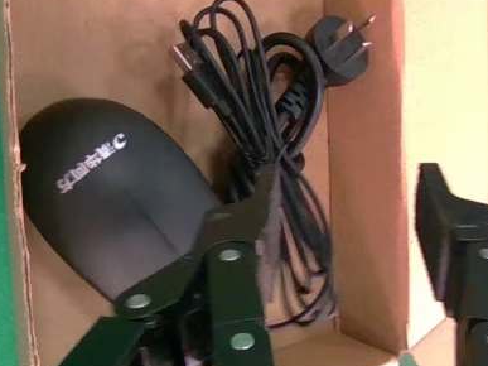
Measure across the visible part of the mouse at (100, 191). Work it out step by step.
Actual size ≈ 5.9 cm
Opposite edges: (47, 240), (165, 134)
Size in the image = sqrt((165 - 47)^2 + (240 - 134)^2) = 159 px
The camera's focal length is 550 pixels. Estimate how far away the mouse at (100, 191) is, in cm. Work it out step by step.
Distance = focal length * actual size / size in the image = 550 * 5.9 / 159 = 20.4 cm
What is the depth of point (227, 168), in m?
0.261
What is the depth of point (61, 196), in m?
0.199
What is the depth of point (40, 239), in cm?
21.0
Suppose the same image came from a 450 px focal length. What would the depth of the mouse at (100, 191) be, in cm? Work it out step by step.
Distance = focal length * actual size / size in the image = 450 * 5.9 / 159 = 16.7 cm
